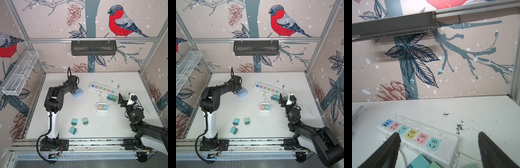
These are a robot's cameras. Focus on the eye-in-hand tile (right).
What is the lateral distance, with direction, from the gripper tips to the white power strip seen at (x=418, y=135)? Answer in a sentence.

To line the gripper up with the white power strip seen at (x=418, y=135), it needs to move 63 millimetres to the left.

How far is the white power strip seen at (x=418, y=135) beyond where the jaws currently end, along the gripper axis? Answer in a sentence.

Only counting the approach direction, the white power strip seen at (x=418, y=135) is forward of the fingertip plane by 138 millimetres.

